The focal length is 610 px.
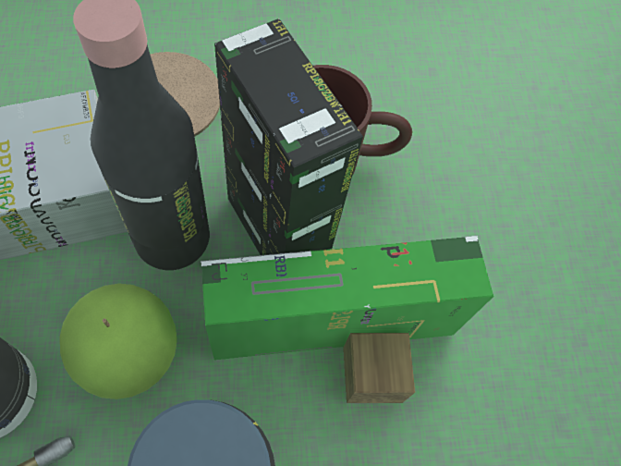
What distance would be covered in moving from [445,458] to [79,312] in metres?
0.26

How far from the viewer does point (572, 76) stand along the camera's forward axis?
0.58 meters

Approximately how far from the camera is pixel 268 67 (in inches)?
12.93

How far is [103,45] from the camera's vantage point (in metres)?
0.27

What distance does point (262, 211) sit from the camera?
40.3cm

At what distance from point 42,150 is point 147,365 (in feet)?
0.57

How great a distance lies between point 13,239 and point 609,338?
0.45 m

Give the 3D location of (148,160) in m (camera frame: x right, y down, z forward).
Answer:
(-0.089, -0.040, 0.333)

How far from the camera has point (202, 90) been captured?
535 mm

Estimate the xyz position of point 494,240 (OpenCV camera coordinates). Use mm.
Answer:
(147, 6, 498)

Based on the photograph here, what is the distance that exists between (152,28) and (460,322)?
0.38m

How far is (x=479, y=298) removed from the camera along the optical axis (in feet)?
1.25

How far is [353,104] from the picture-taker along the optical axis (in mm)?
484

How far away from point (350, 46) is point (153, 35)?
18.4cm

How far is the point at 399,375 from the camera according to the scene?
405mm

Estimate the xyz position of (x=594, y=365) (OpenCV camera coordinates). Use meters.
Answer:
(0.208, 0.097, 0.461)

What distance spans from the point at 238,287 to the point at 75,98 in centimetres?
20.1

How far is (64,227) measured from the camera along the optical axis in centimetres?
44.2
